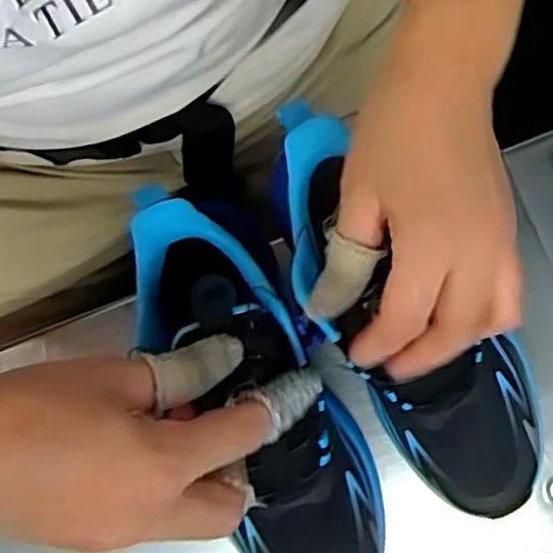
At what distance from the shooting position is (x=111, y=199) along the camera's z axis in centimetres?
49.3

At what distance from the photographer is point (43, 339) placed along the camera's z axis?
1.469 ft

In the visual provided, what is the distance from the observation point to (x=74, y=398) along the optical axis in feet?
0.824

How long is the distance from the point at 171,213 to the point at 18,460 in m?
0.138

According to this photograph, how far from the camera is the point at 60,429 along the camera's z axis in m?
0.242

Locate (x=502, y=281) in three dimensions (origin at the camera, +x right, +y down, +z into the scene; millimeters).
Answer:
(91, 2, 268)

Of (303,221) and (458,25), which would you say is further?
(303,221)

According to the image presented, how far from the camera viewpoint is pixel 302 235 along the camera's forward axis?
340 millimetres

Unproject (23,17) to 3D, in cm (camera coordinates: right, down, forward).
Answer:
(-8.4, -8.7, 22.9)

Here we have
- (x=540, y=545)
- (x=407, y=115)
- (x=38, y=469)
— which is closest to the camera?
(x=38, y=469)

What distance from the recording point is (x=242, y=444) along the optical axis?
11.00 inches

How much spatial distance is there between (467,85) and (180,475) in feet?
0.594

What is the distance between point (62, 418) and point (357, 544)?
0.190 metres

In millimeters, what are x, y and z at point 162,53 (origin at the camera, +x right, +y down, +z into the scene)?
(-53, -104, 315)

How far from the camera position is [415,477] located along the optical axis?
0.414 m

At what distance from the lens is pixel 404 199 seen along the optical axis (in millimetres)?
254

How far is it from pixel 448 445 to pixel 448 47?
210 millimetres

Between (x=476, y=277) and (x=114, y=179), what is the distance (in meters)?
0.304

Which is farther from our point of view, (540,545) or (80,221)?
(80,221)

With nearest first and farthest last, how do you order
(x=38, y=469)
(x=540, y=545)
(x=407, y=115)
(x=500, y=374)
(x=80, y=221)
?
(x=38, y=469)
(x=407, y=115)
(x=500, y=374)
(x=540, y=545)
(x=80, y=221)

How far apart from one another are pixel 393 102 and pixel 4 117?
7.31 inches

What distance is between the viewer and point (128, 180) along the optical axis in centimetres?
48.9

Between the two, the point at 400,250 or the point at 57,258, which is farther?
the point at 57,258
